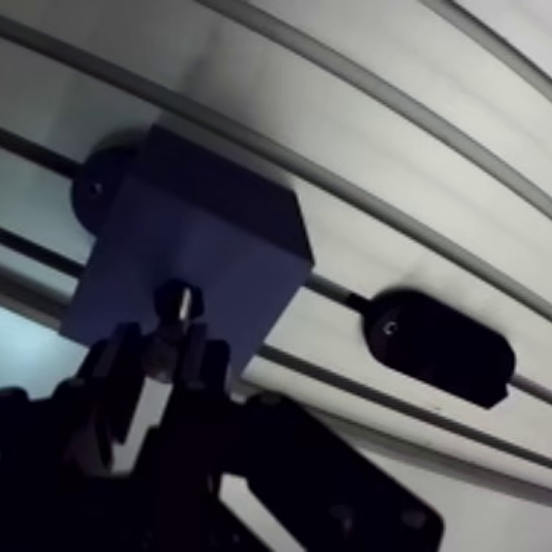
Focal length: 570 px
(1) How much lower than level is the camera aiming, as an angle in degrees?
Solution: 60
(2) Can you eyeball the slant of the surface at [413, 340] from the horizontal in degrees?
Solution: 9
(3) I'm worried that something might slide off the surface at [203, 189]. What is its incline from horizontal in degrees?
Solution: 90
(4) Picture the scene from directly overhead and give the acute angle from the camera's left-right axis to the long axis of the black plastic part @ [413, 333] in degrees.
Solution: 28
